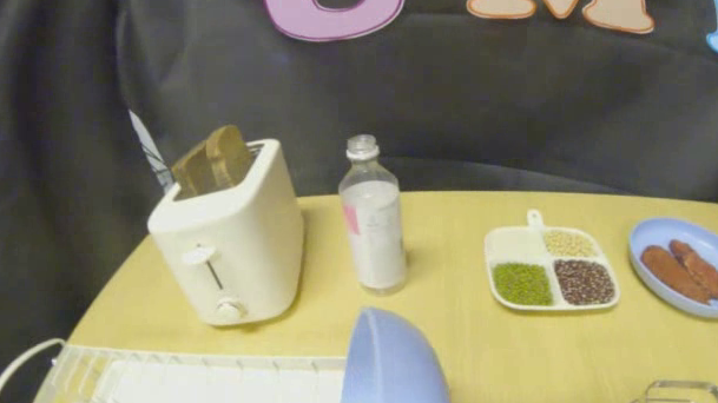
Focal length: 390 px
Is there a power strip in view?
Nope
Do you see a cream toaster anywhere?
Yep
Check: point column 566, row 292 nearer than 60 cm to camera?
Yep
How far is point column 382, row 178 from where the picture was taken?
38.4 cm
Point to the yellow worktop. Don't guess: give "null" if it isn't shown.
column 544, row 376
